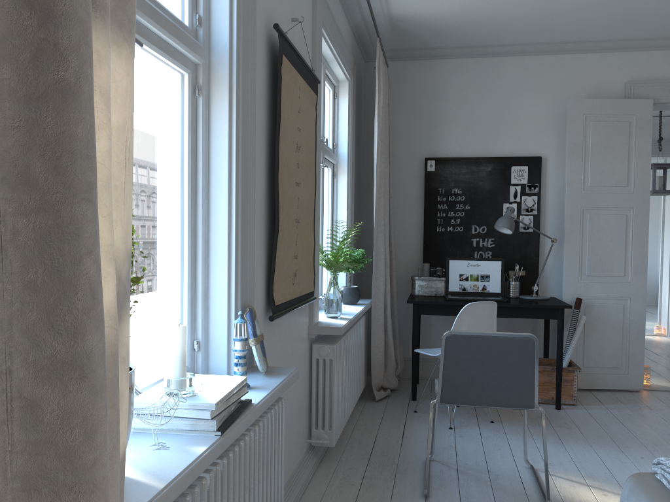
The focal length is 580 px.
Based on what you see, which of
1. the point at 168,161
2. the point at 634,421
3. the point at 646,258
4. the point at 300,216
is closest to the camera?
the point at 168,161

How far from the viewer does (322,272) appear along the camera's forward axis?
12.3ft

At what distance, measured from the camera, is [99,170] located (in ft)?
2.27

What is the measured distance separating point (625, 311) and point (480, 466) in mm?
2314

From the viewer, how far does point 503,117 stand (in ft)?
16.0

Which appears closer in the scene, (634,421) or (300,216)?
(300,216)

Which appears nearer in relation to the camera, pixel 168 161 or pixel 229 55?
pixel 168 161

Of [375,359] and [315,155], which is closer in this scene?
[315,155]

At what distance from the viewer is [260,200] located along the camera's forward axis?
218cm

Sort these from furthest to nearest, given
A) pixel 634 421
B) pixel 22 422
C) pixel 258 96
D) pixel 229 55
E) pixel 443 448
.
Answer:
pixel 634 421, pixel 443 448, pixel 258 96, pixel 229 55, pixel 22 422

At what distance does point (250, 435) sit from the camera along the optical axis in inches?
65.8

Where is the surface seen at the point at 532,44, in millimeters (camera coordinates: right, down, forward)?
(1604, -1765, 4716)

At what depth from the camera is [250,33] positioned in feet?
6.44

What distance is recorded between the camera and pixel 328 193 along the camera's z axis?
4.19m

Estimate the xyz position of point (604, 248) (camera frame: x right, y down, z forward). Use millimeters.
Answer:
(2155, -104, 4644)

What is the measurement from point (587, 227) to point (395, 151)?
169 cm

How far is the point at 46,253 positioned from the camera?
0.60 meters

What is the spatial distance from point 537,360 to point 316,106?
5.33 feet

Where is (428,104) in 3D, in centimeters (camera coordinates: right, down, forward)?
(80, -135, 497)

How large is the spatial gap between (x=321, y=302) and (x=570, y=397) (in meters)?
2.04

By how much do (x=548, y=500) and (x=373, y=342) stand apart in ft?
6.18

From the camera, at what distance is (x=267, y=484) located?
6.07ft

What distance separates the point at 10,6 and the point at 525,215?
4634mm
